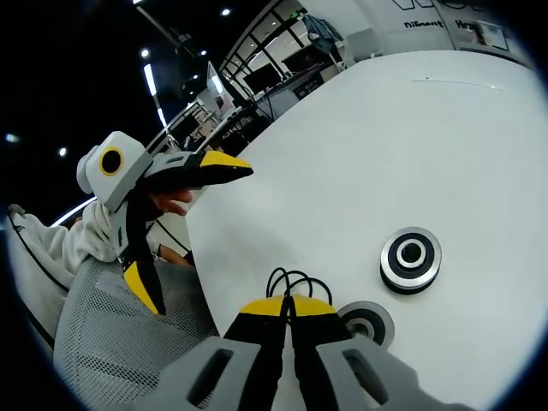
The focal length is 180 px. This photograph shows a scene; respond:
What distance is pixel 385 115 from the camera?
233 mm

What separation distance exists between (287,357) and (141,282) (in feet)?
0.40

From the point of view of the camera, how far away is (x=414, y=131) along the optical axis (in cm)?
17.1

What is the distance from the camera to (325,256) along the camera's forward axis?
0.15 metres

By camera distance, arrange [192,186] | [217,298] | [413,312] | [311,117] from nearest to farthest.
[413,312], [192,186], [217,298], [311,117]

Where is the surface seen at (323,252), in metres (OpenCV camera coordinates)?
(0.035, 0.036, 0.154)

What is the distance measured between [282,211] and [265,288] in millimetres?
98

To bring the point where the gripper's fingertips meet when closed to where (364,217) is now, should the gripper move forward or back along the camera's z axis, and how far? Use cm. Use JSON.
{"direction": "forward", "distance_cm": 2.5}

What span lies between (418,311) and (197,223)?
1.401ft

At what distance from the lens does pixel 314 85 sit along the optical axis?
1770 mm

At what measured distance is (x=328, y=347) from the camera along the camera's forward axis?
5.1 cm

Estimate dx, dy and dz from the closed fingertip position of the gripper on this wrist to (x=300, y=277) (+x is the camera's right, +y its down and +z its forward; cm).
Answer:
(1.1, -0.3, 2.5)

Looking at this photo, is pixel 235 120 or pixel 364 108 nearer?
pixel 364 108

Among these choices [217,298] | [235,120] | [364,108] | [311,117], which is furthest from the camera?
[235,120]

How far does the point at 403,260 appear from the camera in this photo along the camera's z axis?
3.53 inches

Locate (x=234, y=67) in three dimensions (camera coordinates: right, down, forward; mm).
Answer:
(-1295, -3813, 3578)

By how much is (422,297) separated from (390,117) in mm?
256

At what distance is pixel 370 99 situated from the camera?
301 millimetres

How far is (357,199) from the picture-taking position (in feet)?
0.55

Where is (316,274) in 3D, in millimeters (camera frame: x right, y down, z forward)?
(28, 53, 143)

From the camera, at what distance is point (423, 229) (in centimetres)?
9.2

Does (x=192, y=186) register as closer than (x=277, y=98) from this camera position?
Yes

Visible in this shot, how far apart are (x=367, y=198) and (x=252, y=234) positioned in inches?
5.87

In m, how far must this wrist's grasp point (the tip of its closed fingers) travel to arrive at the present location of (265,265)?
0.06

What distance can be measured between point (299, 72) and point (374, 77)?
227.2 cm

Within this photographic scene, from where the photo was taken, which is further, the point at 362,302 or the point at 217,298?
the point at 217,298

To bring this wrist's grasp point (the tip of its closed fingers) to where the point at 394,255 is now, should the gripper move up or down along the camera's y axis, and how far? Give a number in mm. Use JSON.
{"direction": "up", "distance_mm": 33}
